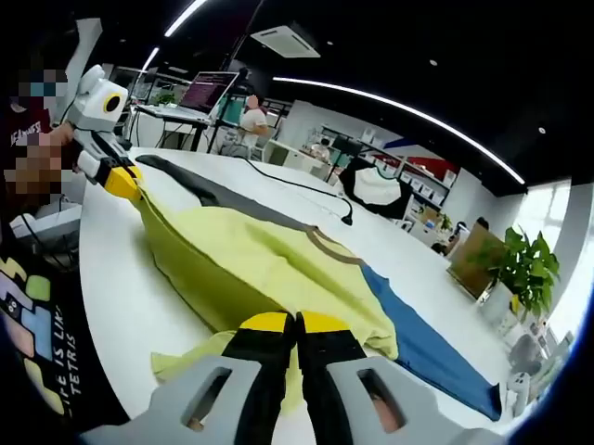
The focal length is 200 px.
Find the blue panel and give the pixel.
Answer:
[423, 357]

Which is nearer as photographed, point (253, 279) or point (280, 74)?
point (253, 279)

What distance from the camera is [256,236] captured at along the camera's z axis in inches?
11.00

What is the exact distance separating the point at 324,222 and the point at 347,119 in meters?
5.643

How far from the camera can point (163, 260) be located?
15.1 centimetres

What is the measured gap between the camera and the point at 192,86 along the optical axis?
730 mm

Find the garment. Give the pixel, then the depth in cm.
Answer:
(251, 269), 21.6 cm

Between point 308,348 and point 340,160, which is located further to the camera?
point 340,160

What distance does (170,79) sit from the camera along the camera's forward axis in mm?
3834

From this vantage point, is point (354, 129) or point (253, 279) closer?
point (253, 279)

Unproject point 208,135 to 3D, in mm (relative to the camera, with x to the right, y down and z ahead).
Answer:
(-953, -957, 1872)

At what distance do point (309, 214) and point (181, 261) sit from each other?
0.382m

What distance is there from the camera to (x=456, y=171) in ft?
11.667

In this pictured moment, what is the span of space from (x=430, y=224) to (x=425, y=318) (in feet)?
8.808

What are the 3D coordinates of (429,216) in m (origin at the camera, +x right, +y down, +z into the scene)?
(2.032, -0.085, 2.449)

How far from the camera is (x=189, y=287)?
0.467ft

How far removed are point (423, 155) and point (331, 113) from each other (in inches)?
115.88

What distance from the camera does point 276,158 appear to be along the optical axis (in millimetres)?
3949

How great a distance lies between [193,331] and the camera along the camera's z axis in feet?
0.400

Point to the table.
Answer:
(121,297)
